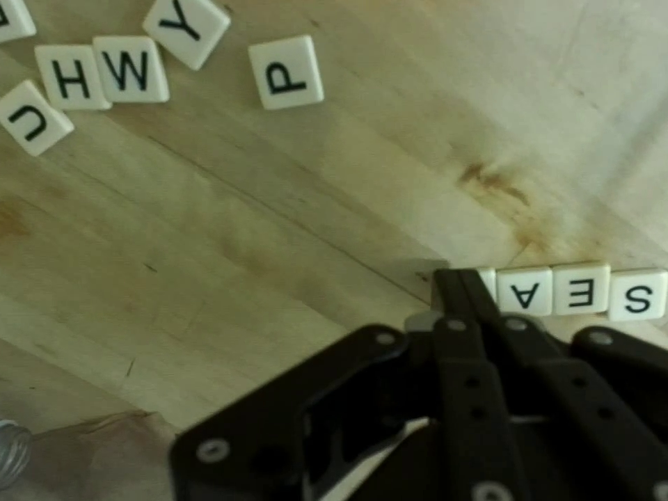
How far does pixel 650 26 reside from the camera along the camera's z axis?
0.136m

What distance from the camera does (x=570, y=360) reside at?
0.102 meters

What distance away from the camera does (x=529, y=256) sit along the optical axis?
6.84 inches

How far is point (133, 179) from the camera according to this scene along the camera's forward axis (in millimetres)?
179

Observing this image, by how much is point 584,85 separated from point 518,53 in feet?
0.071

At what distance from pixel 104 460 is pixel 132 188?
143mm

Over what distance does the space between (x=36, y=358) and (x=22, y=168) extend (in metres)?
0.089

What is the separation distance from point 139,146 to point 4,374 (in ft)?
0.440

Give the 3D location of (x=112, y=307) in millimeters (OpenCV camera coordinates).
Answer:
(-87, 22, 207)

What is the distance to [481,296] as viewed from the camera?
14.4 centimetres

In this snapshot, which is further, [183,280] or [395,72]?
[183,280]

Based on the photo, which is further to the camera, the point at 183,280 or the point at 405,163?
the point at 183,280

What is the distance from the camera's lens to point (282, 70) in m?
0.151

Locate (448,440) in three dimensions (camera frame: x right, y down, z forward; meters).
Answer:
(0.018, 0.030, 0.079)

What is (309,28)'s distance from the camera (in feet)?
0.487

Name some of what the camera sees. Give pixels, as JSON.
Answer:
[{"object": "partly hidden tile", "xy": [487, 280]}]

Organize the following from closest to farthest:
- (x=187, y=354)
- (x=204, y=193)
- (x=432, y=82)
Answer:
(x=432, y=82) < (x=204, y=193) < (x=187, y=354)

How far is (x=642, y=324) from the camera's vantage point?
0.180m
